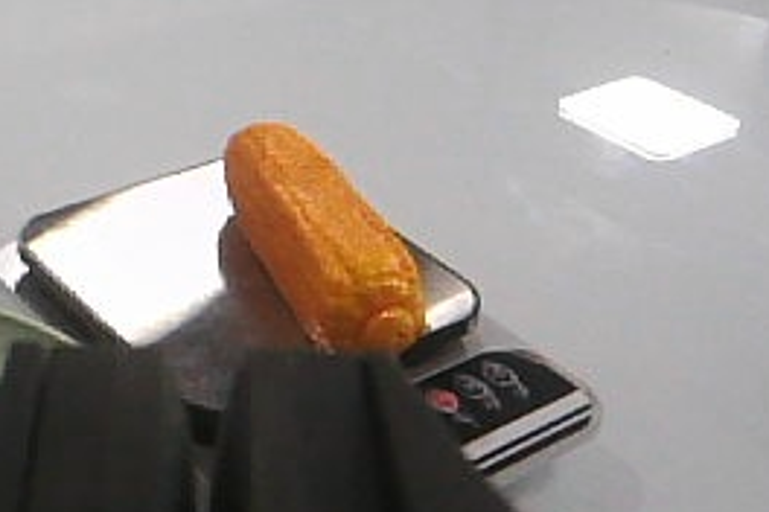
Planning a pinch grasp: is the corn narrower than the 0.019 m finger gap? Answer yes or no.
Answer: No.
